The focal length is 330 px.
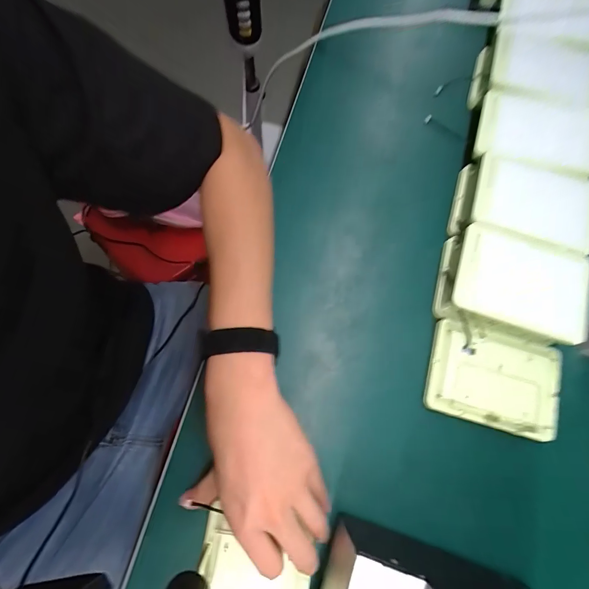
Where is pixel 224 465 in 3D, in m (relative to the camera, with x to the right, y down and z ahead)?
(-0.055, 0.133, 0.254)

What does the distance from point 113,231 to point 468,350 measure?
683 millimetres

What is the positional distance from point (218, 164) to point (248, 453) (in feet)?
0.84

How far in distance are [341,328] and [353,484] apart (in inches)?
6.24

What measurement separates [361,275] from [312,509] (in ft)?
0.77

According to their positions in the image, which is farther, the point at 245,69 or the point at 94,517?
the point at 245,69

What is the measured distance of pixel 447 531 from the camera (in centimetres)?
34.3

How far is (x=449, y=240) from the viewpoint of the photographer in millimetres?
391

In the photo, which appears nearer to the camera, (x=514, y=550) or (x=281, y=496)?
(x=281, y=496)

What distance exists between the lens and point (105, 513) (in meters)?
0.43

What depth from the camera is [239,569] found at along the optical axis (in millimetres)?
293

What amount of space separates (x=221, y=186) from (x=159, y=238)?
414 mm

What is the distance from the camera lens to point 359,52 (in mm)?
466

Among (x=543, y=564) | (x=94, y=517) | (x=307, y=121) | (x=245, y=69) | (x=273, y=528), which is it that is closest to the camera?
(x=273, y=528)

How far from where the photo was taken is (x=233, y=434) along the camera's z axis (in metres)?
0.25

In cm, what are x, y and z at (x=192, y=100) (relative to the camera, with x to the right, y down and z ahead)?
(-9.4, -17.8, 30.0)

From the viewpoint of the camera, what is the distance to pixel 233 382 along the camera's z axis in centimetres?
25.5

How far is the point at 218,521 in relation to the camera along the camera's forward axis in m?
0.30

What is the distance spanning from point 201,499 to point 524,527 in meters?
0.33

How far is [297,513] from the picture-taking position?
10.31 inches

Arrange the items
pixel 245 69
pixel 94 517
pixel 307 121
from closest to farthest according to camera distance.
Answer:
pixel 94 517
pixel 307 121
pixel 245 69

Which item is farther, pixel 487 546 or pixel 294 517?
pixel 487 546

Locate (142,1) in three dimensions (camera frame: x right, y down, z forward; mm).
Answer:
(-282, -542, 606)
